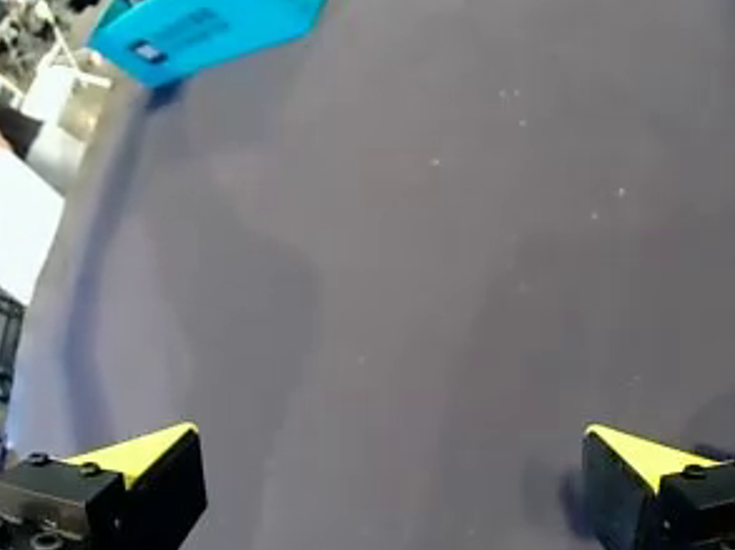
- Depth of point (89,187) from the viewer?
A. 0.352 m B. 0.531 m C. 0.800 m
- C
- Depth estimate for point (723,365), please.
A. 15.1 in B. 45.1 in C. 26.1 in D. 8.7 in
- D
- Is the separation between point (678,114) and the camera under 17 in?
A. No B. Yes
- B
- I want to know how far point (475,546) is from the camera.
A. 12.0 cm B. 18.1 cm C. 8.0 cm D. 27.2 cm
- D
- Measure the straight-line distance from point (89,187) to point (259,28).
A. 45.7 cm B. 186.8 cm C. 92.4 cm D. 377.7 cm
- A
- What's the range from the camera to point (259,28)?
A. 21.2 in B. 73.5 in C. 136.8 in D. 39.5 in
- A
